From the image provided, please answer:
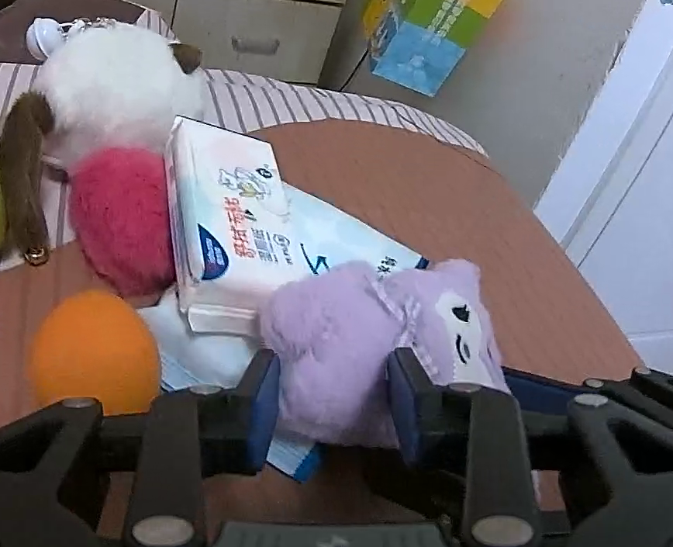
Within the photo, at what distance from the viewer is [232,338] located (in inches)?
7.27

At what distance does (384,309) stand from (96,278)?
113mm

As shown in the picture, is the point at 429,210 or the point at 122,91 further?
the point at 429,210

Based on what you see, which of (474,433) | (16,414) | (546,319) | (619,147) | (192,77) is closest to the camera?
(474,433)

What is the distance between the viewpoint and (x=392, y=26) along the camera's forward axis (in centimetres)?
72.8

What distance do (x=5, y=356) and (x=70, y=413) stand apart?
10.1 centimetres

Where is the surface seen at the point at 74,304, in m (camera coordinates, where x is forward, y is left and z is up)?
(0.156, 0.076, -0.010)

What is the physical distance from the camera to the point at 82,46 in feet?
0.69

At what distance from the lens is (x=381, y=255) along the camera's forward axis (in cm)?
24.7

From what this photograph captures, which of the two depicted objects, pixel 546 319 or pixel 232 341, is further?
pixel 546 319

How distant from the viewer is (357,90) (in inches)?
44.34

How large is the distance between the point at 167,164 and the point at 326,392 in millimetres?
110

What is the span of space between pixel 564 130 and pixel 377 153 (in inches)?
15.14

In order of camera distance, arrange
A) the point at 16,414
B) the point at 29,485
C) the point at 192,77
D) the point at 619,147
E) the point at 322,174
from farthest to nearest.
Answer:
the point at 619,147, the point at 322,174, the point at 192,77, the point at 16,414, the point at 29,485

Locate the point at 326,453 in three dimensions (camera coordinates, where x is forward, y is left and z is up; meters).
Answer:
(0.188, 0.003, -0.060)

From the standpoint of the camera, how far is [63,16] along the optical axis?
412 millimetres

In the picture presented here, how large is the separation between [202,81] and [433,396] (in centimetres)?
19.1

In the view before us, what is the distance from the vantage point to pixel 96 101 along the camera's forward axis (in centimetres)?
20.8

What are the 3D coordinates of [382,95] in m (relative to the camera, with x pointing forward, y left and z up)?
(1.015, -0.084, 0.322)

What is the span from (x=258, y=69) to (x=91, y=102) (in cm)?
98.3

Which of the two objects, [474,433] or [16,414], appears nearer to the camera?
[474,433]

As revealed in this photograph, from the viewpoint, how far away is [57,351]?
147 mm

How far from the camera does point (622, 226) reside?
763 mm
